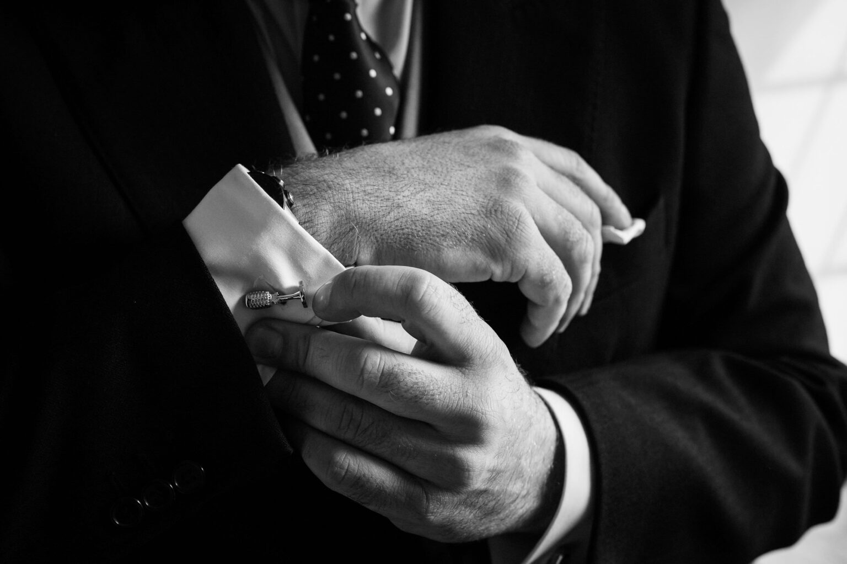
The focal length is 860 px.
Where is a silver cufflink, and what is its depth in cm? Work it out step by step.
Position in the image: (273, 298)
Opposite edges: (244, 301), (305, 294)
Apparent size = √((305 − 244)² + (301 − 294)²) = 61 px
Physical size ≈ 2.7 cm
Distance = focal length × physical size ÷ apparent size = 860 × 2.7 ÷ 61 = 38.1 cm
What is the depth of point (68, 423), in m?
0.361
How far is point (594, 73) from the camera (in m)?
0.525
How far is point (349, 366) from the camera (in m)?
0.362
